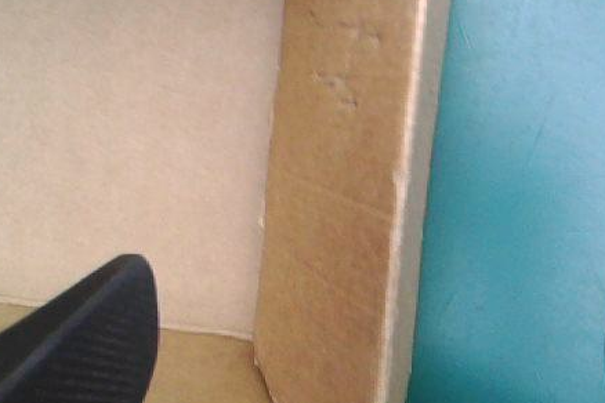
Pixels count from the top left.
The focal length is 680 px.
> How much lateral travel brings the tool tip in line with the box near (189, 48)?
0.088 m to the left, roughly.
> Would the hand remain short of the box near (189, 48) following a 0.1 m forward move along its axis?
Yep.
